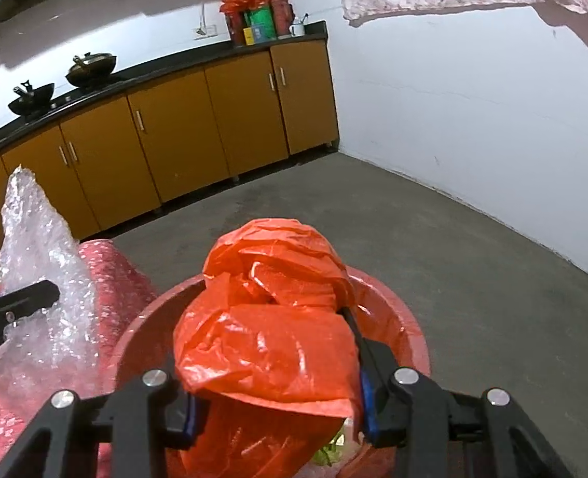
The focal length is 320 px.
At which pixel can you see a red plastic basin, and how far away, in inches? 402,332, 10 in
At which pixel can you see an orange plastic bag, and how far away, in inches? 268,353, 3 in
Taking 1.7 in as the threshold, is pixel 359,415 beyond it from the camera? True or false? true
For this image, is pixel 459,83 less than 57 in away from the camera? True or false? true
